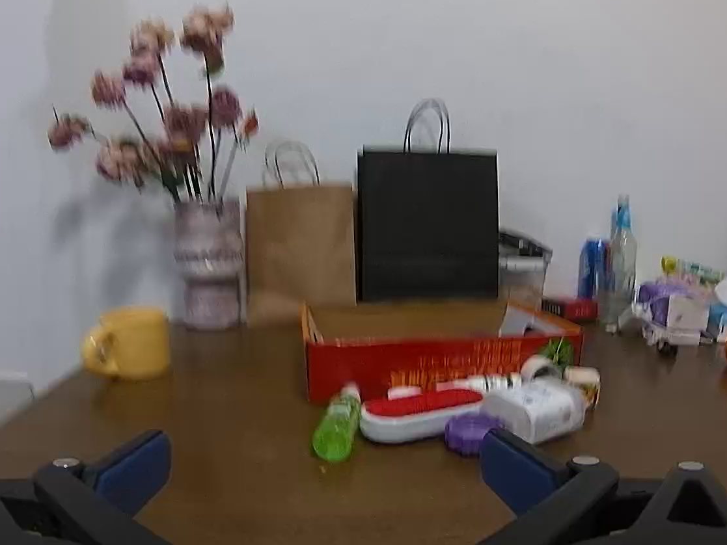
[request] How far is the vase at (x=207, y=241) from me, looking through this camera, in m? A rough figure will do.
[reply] 0.84 m.
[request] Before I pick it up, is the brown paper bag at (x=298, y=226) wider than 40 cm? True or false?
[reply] False.
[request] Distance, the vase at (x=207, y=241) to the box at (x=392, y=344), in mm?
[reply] 464 mm.
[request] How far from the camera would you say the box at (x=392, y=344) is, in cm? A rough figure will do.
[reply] 51 cm.
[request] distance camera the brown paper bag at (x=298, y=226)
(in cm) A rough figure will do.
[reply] 90 cm.
